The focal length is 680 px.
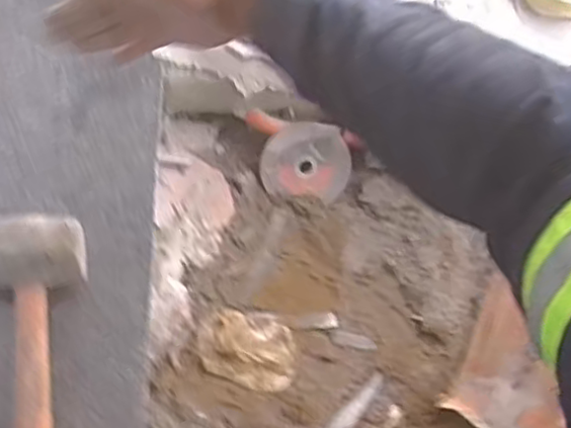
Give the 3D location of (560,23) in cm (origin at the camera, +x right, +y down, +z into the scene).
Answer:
(29.5, -20.5, 85.3)

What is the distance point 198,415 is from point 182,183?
27.7cm

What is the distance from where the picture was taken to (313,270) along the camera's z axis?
825 mm

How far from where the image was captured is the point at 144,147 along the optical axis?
2.216ft

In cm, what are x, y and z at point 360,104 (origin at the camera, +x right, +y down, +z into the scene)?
(4.0, -6.1, 41.4)

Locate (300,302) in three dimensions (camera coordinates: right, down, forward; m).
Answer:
(0.015, 0.106, 0.809)

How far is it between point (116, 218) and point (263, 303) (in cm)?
22.8

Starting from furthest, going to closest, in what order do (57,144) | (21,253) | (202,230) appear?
(202,230) → (57,144) → (21,253)

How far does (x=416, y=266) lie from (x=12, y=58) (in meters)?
0.512

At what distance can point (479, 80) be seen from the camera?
1.206 ft

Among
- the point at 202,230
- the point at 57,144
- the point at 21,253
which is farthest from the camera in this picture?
the point at 202,230

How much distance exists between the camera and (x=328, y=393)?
777mm

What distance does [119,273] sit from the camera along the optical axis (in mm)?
618

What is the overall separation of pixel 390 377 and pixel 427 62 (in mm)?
497

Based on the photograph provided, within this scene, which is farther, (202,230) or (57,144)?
(202,230)

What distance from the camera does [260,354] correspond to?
761mm

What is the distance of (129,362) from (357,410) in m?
0.306

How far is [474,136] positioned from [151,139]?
380 mm

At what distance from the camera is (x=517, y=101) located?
1.175ft

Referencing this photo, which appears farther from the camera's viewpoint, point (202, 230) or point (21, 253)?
point (202, 230)

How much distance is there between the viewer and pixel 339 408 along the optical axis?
0.774 m

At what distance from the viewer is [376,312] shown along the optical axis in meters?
0.820
